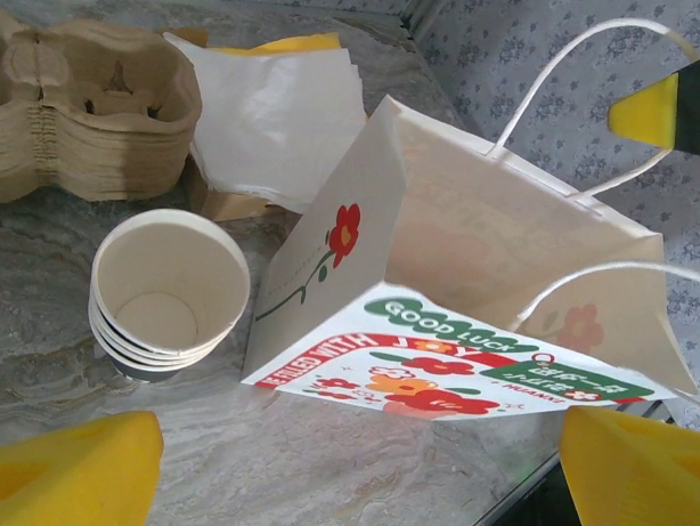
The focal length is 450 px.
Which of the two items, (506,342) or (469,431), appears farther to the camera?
(469,431)

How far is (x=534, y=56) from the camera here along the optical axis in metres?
0.700

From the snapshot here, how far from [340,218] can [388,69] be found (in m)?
0.537

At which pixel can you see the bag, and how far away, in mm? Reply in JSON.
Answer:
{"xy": [461, 253], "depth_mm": 349}

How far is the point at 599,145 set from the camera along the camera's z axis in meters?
0.655

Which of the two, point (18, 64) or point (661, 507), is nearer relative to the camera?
point (661, 507)

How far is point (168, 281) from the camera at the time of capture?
342 millimetres

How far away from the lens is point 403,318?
0.709 feet

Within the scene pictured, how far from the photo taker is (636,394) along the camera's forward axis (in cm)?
27.2

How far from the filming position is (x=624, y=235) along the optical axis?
0.301 metres

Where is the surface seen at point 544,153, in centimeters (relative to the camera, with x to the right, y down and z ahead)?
(31.7, -17.9, 72.6)

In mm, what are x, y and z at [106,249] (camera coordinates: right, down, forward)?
(-137, -8, 251)

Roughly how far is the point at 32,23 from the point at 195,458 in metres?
0.472

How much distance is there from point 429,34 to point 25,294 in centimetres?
78.6

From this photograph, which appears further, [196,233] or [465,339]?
[196,233]

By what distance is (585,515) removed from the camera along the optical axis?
0.084m

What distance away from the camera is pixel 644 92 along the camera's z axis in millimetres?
220

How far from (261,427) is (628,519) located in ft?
1.195
